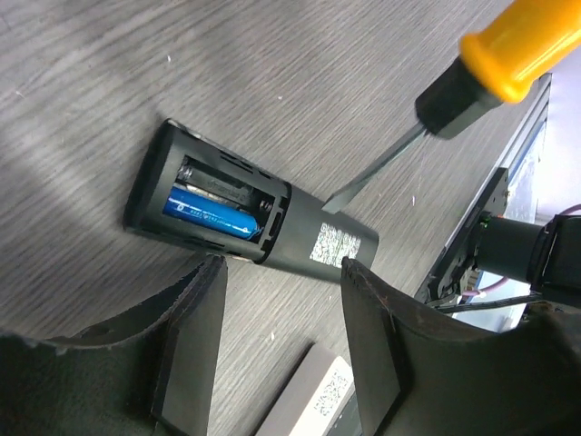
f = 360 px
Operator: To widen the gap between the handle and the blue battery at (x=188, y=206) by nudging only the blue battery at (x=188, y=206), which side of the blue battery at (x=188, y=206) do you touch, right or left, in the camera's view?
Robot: Right
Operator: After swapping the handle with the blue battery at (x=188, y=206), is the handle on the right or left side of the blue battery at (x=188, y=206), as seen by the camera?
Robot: Left
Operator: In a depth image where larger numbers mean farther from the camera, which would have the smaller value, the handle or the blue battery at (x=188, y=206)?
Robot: The handle
